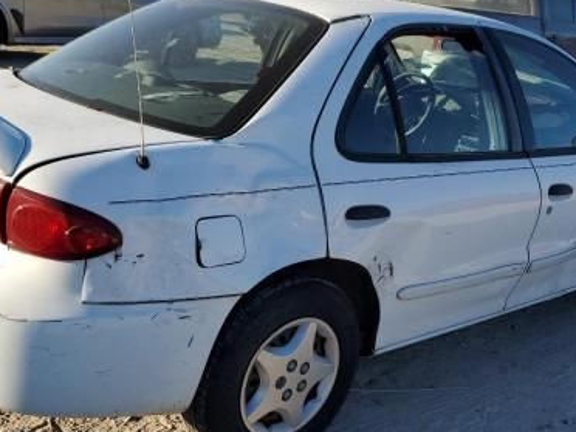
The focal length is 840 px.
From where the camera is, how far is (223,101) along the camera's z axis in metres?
2.85

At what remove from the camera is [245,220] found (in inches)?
100

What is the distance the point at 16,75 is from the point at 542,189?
222 centimetres

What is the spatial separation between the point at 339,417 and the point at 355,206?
37.3 inches

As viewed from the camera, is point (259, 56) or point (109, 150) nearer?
point (109, 150)

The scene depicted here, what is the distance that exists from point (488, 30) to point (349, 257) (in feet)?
4.51

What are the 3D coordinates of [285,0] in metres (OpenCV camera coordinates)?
(-0.01, -0.87, 3.39)

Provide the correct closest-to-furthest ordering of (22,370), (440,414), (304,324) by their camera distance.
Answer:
1. (22,370)
2. (304,324)
3. (440,414)

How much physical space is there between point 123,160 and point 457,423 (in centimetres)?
178

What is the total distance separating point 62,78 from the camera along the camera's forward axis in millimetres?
3230

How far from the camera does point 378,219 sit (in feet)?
9.50

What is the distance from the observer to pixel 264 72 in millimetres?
2934

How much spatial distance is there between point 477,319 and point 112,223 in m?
1.86

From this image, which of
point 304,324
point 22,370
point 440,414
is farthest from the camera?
point 440,414

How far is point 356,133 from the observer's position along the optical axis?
2924 mm

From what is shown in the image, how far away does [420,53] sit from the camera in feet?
11.3

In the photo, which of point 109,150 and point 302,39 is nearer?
point 109,150

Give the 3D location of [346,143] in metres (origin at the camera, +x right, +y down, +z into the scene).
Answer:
(0.20, -0.25, 2.87)

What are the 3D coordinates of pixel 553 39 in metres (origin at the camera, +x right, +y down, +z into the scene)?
(2.80, -1.86, 8.89)

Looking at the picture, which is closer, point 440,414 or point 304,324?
point 304,324

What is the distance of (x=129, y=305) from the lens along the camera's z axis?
2.37 metres

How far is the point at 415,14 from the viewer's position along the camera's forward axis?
3338mm

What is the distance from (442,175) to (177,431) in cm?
136
